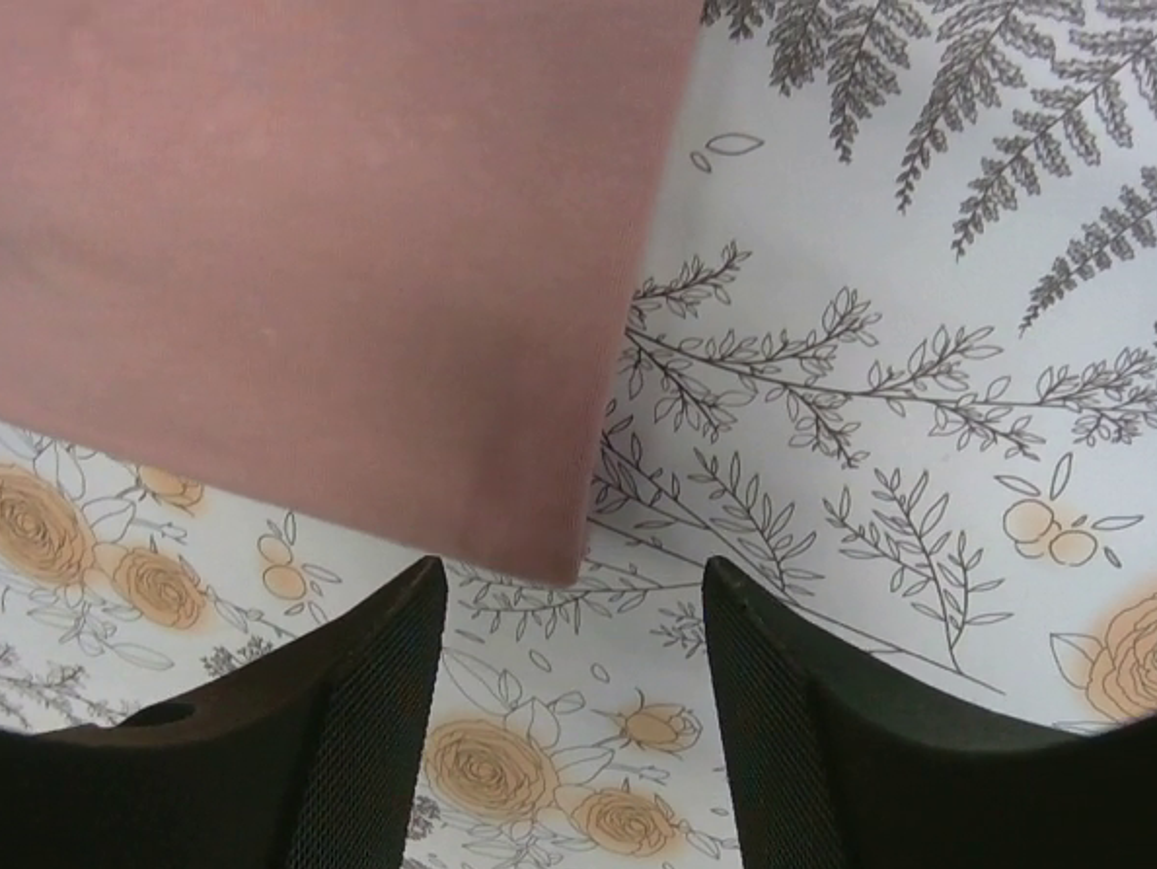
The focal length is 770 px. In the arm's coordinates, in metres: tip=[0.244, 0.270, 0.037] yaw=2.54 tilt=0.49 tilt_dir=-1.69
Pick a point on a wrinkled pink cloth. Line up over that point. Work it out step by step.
Wrinkled pink cloth: pixel (298, 254)
Spot straight below the gripper: (599, 517)
Gap right in the picture ≈ -0.061 m
Gap up in the picture ≈ 0.055 m
Picture right, in the arm's axes = (cos(yaw), sin(yaw)) = (cos(2.54), sin(2.54)) = (-0.824, 0.566)
Picture up, in the arm's axes = (-sin(yaw), cos(yaw)) = (-0.566, -0.824)
Move = gap right × picture right + gap up × picture up = -0.061 × (-0.824, 0.566) + 0.055 × (-0.566, -0.824) = (0.019, -0.080) m
Goal = tip + move = (0.244, 0.270) + (0.019, -0.080) = (0.263, 0.190) m
Length of the move = √(0.019² + (-0.080)²) = 0.082 m
Lined up already (within 0.02 m)? 0.082 ≥ 0.02, so no
